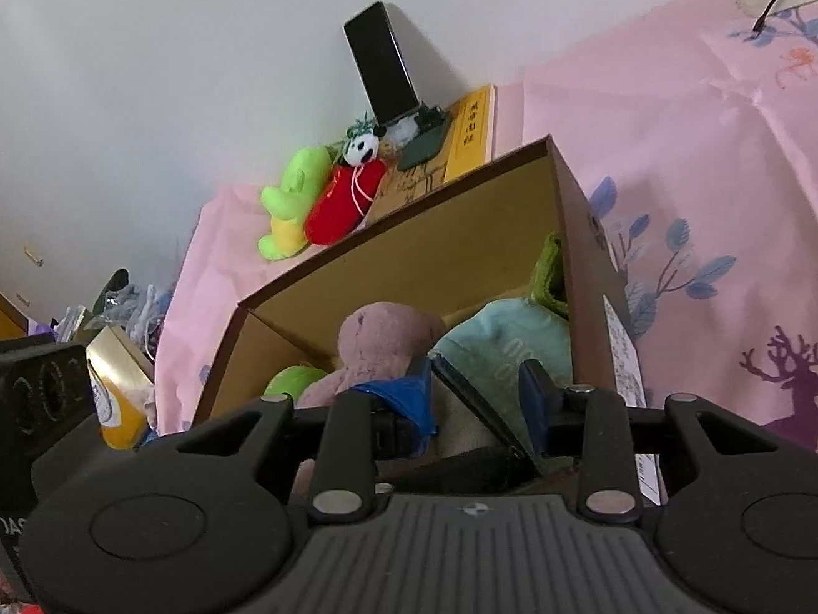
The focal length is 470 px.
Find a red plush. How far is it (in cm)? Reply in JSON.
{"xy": [352, 188], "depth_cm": 61.0}
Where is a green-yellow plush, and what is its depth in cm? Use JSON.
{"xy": [290, 203], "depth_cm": 61.6}
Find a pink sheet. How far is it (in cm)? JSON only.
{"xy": [785, 185], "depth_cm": 26.7}
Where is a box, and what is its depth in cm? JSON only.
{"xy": [459, 248], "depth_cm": 33.3}
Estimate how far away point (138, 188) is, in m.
0.815
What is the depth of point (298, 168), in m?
0.654
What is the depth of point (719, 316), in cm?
24.8
